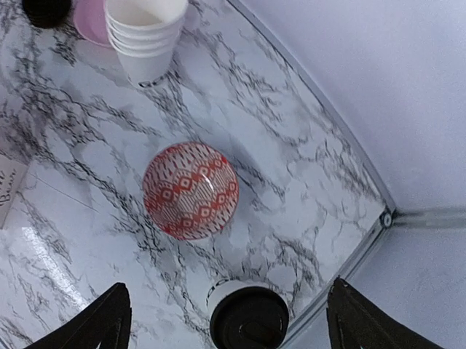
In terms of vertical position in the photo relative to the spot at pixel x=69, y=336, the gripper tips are further up.
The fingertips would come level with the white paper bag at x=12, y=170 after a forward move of 7.8 in.
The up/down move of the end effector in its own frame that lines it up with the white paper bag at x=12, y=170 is 1.3 in down.
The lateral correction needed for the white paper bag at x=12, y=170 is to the left.
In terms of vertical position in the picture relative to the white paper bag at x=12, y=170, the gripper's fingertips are further down.
